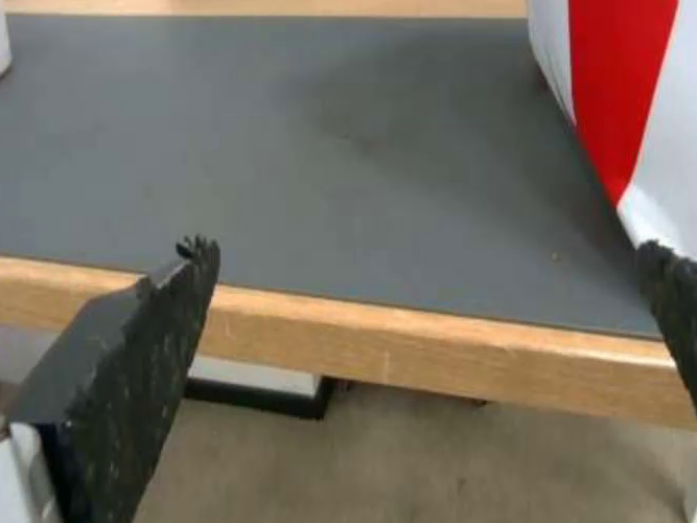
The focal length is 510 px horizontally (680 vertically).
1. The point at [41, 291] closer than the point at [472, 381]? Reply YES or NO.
NO
